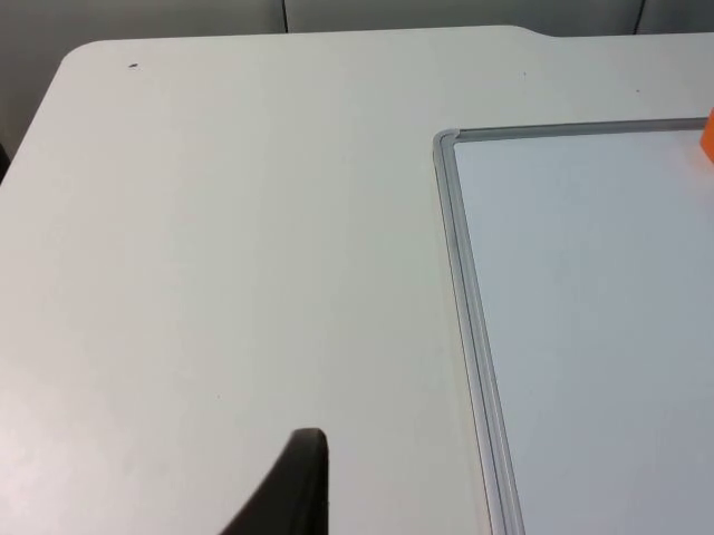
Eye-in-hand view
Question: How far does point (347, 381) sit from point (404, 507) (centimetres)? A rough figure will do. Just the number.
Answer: 9

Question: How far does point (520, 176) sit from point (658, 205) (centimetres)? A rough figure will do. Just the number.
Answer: 11

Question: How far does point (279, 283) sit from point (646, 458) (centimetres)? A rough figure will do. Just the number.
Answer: 27

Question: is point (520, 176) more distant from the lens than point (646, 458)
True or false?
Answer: True

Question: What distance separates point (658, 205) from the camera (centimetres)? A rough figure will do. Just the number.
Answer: 54

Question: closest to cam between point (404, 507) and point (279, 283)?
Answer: point (404, 507)

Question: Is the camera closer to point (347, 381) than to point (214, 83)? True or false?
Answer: True

